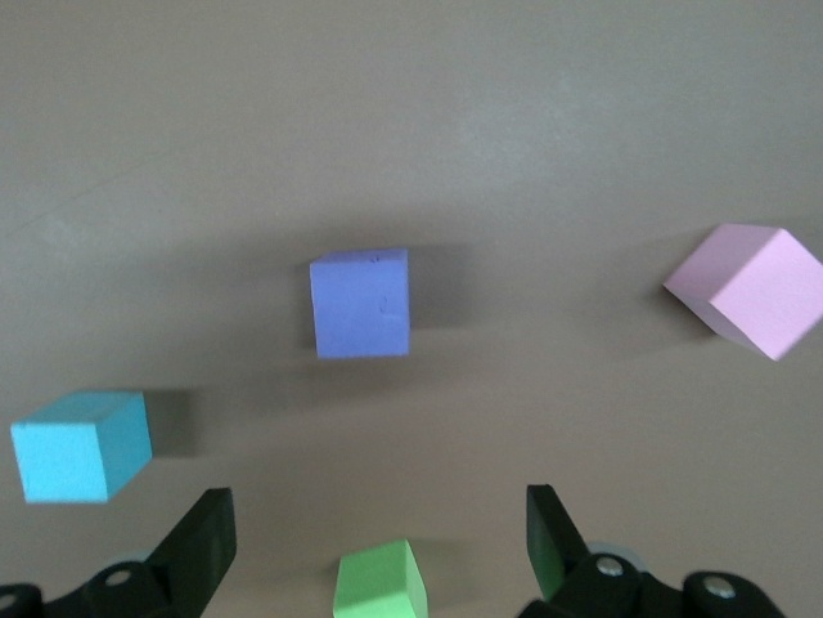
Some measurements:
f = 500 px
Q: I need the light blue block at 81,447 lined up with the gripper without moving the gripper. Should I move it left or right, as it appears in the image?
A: Right
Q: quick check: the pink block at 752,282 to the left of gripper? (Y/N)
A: N
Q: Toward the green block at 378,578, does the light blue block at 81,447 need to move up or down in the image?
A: Down
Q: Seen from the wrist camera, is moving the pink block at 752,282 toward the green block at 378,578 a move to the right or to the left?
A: Left
